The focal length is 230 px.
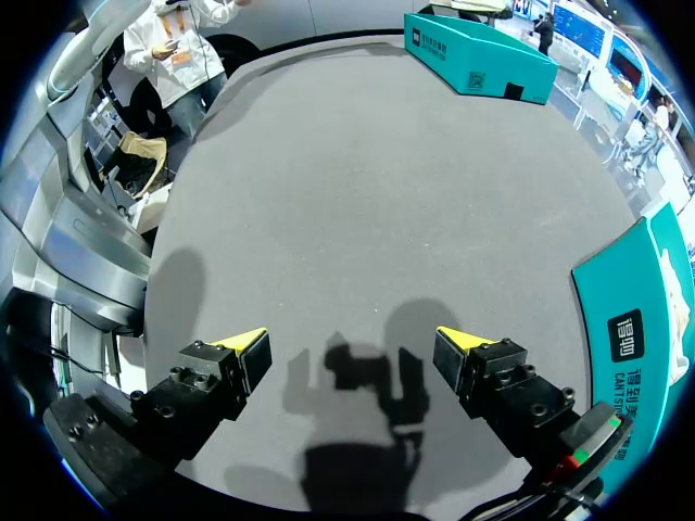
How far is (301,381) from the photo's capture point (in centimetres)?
19.5

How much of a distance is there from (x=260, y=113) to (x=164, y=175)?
1.860 metres

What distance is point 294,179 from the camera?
11.88 inches

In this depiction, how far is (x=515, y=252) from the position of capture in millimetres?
219

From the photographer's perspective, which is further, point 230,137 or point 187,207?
point 230,137

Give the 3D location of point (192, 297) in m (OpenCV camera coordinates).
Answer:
(-0.206, 0.062, 0.246)

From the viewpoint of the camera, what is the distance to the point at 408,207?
0.261 metres

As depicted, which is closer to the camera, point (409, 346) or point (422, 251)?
point (409, 346)

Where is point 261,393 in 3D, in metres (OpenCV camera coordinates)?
(-0.092, 0.148, 0.192)

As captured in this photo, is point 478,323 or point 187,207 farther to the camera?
point 187,207

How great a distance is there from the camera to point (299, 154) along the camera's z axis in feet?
1.061

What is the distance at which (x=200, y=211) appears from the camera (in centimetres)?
30.7

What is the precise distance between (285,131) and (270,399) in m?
0.401

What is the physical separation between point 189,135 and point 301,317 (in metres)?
1.193

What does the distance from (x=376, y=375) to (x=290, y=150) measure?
33.0 cm

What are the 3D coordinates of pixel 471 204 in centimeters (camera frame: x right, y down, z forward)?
(15.1, -5.7, 25.2)

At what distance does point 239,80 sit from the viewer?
0.552 metres

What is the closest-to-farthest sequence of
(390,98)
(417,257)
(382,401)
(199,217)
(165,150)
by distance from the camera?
(382,401) → (417,257) → (199,217) → (390,98) → (165,150)

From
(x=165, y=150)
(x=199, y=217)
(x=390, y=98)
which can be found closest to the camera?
(x=199, y=217)

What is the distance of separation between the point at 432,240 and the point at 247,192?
26.0cm

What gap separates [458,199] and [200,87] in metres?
1.225

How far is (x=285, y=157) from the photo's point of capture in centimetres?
32.5

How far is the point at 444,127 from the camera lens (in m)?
0.317
